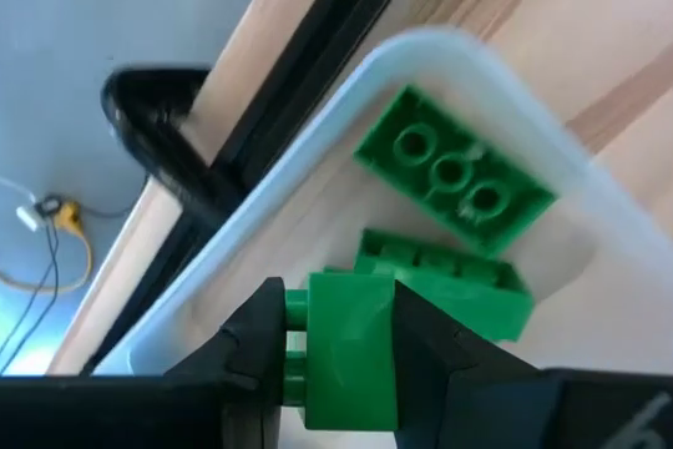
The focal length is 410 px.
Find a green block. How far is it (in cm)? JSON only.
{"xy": [419, 150], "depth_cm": 14.3}
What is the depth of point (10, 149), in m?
1.316
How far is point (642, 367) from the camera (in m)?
0.169
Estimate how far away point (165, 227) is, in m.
0.205
